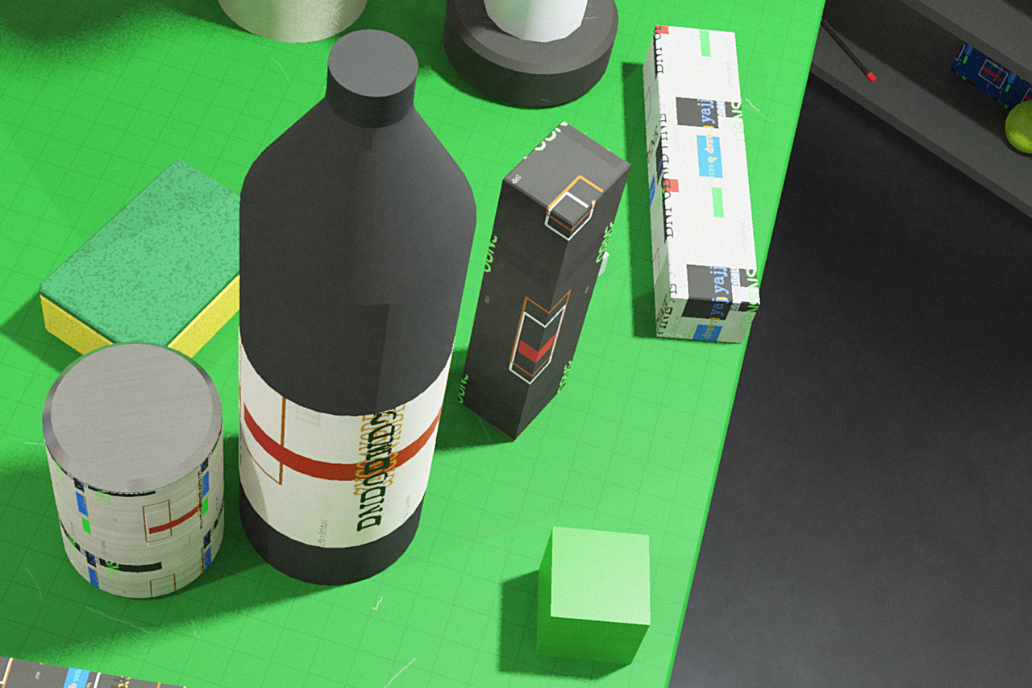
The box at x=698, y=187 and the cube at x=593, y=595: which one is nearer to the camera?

the cube

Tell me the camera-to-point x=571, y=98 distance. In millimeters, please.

980 millimeters

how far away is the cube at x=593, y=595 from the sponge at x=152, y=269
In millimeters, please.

272 millimeters

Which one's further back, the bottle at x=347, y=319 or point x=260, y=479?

point x=260, y=479

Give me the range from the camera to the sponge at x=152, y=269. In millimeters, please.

838 millimeters

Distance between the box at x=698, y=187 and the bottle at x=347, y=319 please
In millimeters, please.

348 millimeters

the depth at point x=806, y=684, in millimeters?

1726 millimeters

